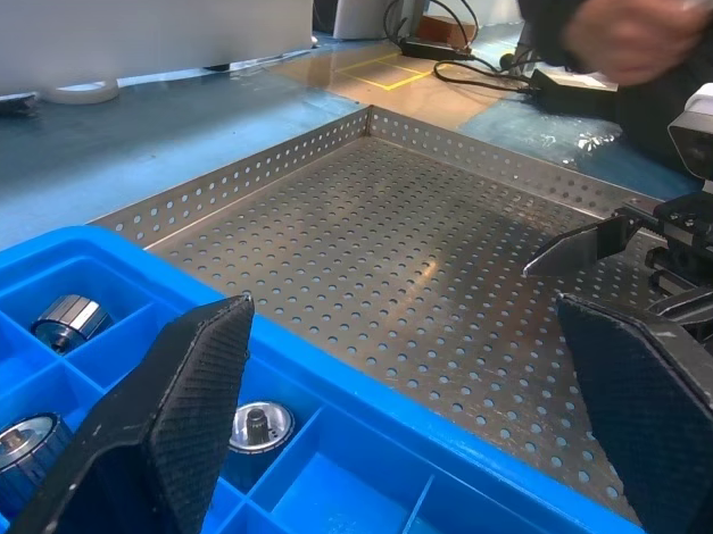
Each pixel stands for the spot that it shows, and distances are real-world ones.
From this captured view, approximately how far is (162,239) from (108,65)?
0.356 metres

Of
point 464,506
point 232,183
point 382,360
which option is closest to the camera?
point 464,506

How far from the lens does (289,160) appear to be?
0.462m

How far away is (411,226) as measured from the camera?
0.415 m

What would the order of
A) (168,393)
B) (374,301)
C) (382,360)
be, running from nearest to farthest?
(168,393), (382,360), (374,301)

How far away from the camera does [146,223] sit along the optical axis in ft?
1.111

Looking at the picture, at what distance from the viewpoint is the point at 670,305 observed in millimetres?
213

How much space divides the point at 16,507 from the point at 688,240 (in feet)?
1.107

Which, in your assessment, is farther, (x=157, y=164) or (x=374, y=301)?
(x=157, y=164)

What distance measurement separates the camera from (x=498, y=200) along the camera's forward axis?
1.587 ft

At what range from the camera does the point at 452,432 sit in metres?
0.179

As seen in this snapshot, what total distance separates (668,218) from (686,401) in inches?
8.95

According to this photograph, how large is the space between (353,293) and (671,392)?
268 mm

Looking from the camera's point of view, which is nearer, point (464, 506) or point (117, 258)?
point (464, 506)

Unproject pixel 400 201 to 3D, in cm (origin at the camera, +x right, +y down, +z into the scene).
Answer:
(4.5, -6.6, 45.2)

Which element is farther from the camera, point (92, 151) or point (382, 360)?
point (92, 151)

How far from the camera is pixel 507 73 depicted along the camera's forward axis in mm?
947

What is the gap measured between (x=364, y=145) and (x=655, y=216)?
1.196 ft

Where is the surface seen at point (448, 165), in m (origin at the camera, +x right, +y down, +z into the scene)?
(0.112, -0.124, 0.544)

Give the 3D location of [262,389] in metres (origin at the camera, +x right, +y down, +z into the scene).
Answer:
(-0.046, 0.060, 0.218)

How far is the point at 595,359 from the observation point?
0.284 feet

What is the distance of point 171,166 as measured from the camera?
45.2 centimetres
